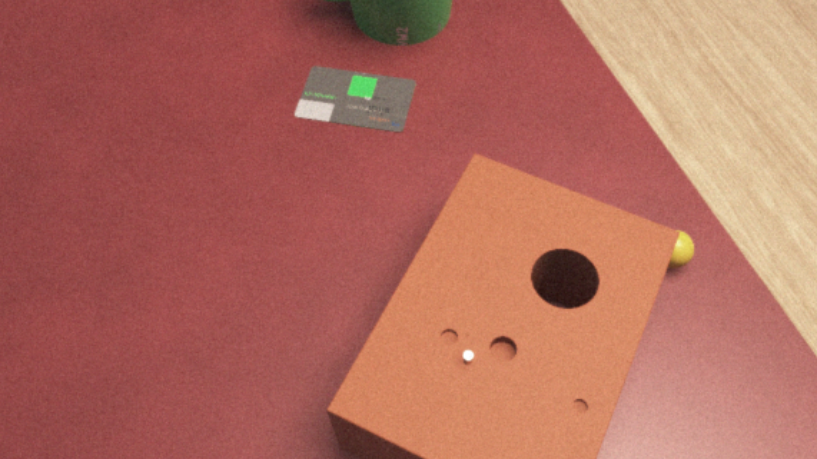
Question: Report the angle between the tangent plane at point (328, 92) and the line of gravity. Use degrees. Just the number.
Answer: 90

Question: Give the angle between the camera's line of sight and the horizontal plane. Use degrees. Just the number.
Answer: 58

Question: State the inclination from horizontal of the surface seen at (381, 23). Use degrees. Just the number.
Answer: 85

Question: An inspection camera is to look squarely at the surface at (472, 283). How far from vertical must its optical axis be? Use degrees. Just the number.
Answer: 0

